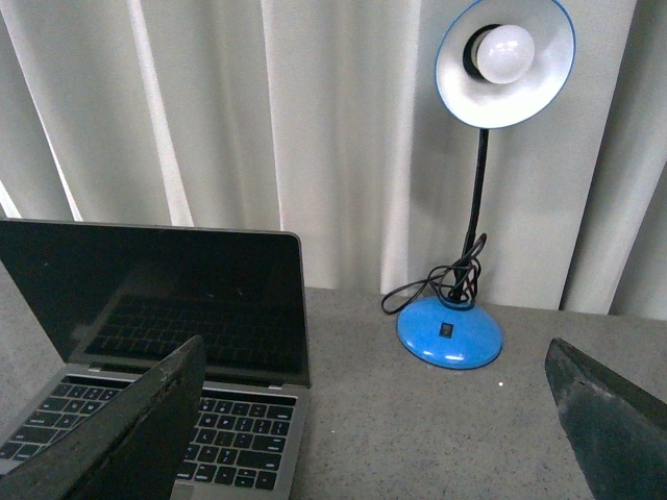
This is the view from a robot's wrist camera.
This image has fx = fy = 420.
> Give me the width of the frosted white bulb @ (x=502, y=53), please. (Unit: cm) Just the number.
4.8
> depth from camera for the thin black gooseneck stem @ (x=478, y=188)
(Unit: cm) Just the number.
49.9
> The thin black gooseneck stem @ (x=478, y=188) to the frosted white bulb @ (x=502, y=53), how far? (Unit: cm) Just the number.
17.0
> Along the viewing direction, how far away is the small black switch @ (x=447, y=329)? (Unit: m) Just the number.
0.527
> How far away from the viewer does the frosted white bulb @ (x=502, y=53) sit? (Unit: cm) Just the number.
36.0
